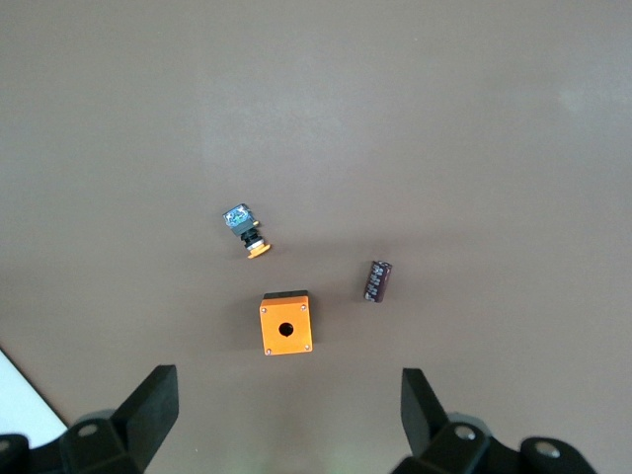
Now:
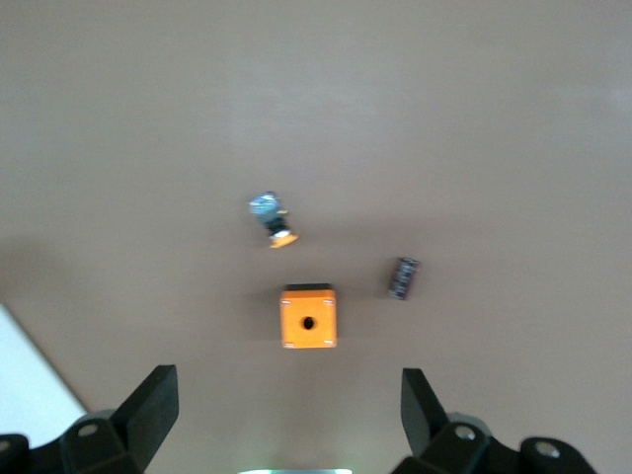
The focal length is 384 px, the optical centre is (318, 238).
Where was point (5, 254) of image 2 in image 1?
out of view
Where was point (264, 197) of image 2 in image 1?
[237, 210]
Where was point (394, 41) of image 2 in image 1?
[352, 56]
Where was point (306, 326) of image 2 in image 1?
[285, 332]
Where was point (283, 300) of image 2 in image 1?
[262, 308]
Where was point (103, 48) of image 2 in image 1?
[75, 76]
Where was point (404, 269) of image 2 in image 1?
[378, 272]
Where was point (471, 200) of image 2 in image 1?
[437, 202]
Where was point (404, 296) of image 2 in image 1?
[379, 299]
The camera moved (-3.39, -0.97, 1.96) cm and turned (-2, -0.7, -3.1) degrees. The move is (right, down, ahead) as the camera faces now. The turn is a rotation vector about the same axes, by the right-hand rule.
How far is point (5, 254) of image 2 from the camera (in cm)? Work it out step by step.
In image 1: out of view, so can't triangulate
Estimated depth ≈ 59.0 cm
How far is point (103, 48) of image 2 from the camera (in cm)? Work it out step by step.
In image 1: (75, 76)
Lens distortion: small
With the camera's turn undone = (75, 76) rotated by (2, 0.7, 3.1) degrees = (87, 48)
Parallax in x = 87 - 103 = -16 px
Pixels from centre = 87 - 318 = -231 px
Depth = (focal length × move right - pixels from centre × move ahead) / parallax = (384 × (-3.39) - (-231) × 1.96) / (-16) = (-1301.76 - (-452.76)) / (-16) = -849 / (-16) = 53.1 cm
